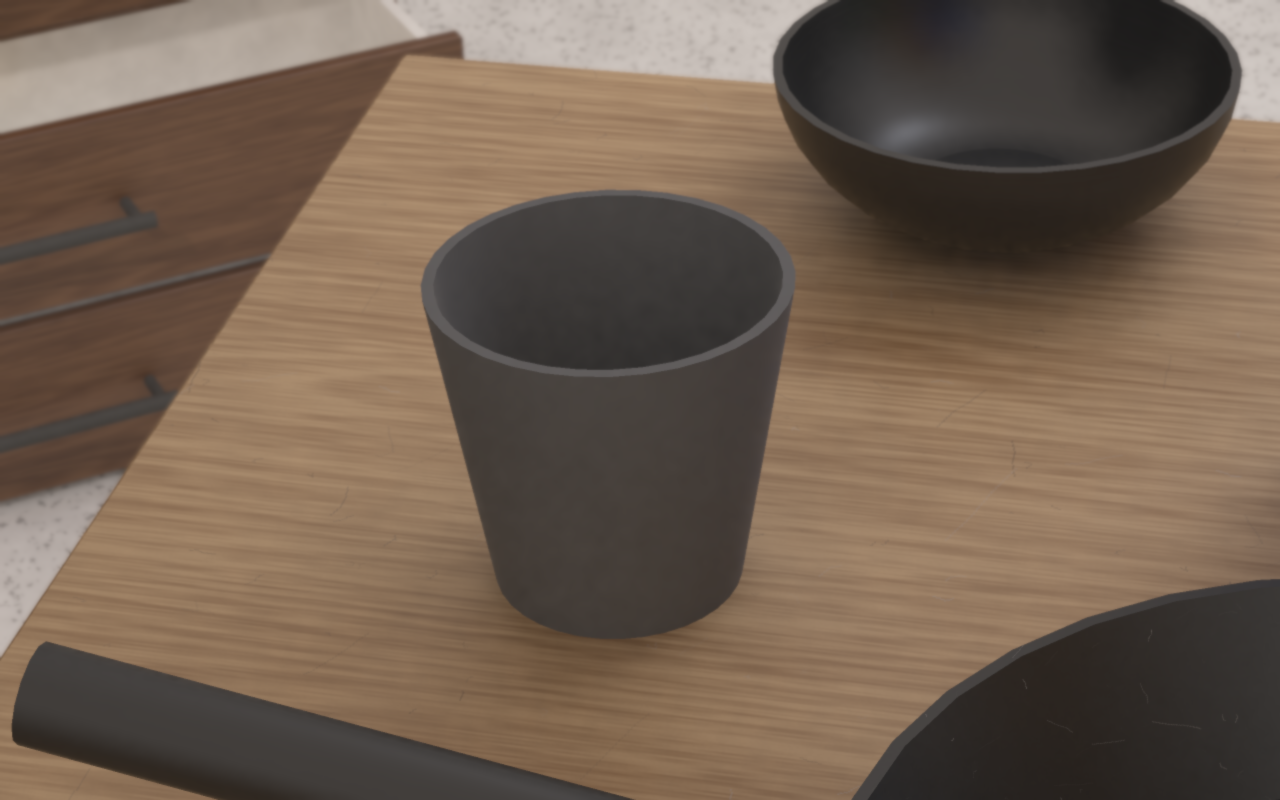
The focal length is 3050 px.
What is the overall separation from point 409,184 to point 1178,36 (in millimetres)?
241

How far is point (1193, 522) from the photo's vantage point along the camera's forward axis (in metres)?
0.781

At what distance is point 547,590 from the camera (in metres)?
0.741

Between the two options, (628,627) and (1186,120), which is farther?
(1186,120)

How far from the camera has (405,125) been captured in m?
0.984

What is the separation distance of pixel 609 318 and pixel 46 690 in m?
0.211

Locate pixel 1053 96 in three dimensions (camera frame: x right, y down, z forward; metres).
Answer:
(0.130, -0.095, 0.959)

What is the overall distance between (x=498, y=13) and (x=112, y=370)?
2.440 feet

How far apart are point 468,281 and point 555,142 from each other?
0.226 m

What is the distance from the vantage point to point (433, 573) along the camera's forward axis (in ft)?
2.532

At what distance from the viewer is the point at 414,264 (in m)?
0.906

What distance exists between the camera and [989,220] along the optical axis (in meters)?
0.861

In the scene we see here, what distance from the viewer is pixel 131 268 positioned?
76.55 inches

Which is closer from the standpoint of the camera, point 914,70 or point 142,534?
point 142,534

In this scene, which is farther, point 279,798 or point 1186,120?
point 1186,120

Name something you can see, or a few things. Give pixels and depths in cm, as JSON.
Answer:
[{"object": "cup", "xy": [619, 450], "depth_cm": 70.5}]

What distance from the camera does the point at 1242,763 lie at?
2.231 feet

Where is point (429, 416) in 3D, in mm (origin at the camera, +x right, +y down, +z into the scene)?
(-58, 5, 835)
